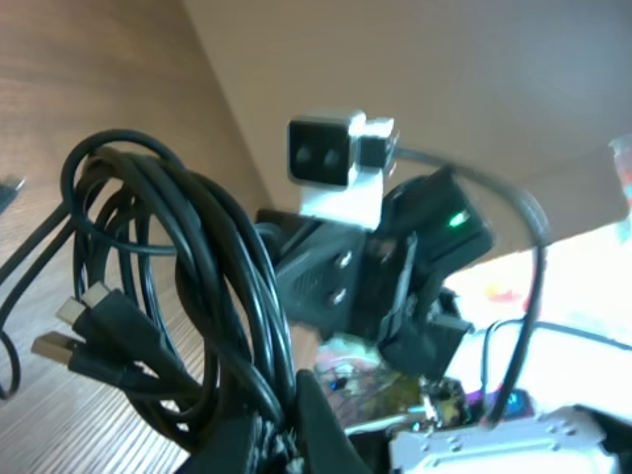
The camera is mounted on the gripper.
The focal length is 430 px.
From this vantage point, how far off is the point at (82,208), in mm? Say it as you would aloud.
one hundred fourteen millimetres
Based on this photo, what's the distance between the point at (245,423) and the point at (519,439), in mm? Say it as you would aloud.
four hundred forty-two millimetres
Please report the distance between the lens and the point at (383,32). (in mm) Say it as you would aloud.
eight hundred twenty millimetres
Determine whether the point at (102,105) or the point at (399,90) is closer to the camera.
the point at (102,105)
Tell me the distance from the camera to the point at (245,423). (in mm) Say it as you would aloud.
sixty-six millimetres
